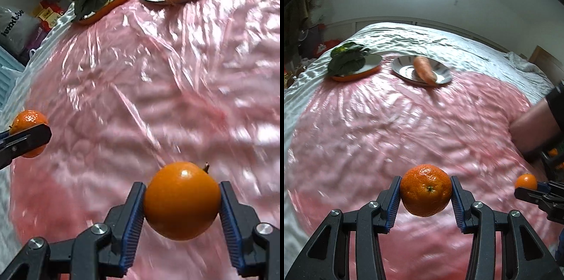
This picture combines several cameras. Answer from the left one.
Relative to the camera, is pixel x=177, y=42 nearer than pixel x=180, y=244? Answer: No.
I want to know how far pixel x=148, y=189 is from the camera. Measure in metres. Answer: 0.109 m.
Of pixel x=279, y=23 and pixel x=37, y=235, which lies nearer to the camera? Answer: Pixel x=279, y=23.
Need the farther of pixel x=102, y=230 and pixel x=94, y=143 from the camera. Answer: Pixel x=94, y=143.
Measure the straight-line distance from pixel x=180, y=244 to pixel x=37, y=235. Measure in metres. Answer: 0.187 m.
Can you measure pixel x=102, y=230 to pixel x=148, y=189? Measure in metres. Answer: 0.035 m.
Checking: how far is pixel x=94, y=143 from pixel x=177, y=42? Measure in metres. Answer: 0.157 m.
